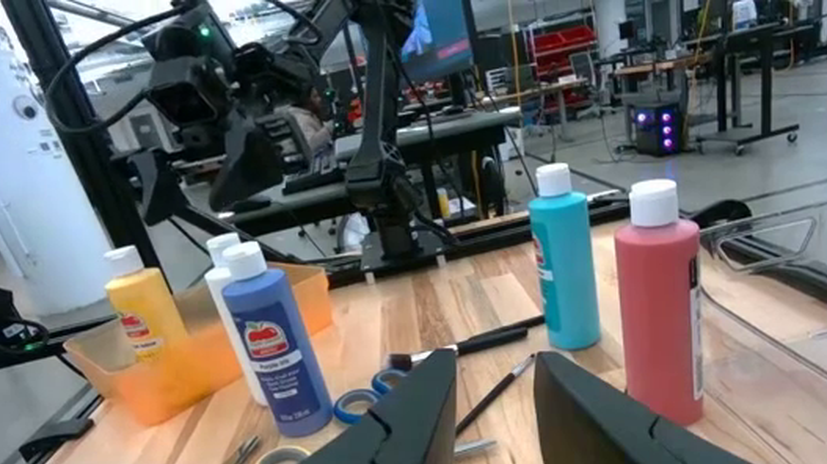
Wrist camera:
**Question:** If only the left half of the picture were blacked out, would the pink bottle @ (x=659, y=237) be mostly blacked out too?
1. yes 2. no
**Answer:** 2

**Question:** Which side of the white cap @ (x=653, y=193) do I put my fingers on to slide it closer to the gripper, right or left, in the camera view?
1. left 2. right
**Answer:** 2

